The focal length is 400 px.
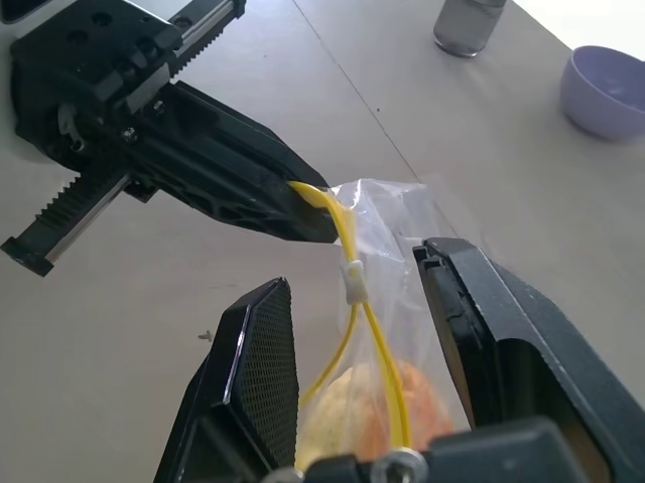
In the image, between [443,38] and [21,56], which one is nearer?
[21,56]

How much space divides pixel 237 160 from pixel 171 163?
19 millimetres

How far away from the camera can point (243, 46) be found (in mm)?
424

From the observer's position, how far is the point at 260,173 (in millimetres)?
120

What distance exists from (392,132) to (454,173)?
2.89 inches

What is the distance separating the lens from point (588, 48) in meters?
0.486

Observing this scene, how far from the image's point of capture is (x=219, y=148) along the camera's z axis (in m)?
0.120

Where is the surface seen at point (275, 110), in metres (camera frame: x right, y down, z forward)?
(-0.040, -0.126, 0.382)

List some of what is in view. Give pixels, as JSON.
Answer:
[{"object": "little white slider", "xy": [354, 280]}]

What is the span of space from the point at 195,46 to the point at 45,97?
47 millimetres

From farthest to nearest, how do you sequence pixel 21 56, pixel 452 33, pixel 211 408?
pixel 452 33
pixel 21 56
pixel 211 408

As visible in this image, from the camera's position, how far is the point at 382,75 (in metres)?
0.449

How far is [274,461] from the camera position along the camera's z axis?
0.069 m

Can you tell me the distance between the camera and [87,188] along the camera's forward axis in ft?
0.387

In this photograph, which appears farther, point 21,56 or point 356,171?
point 356,171

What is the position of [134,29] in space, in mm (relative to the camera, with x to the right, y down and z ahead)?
(-51, -59, 109)

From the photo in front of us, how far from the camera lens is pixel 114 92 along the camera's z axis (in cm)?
10.4

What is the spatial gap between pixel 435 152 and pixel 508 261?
0.129m
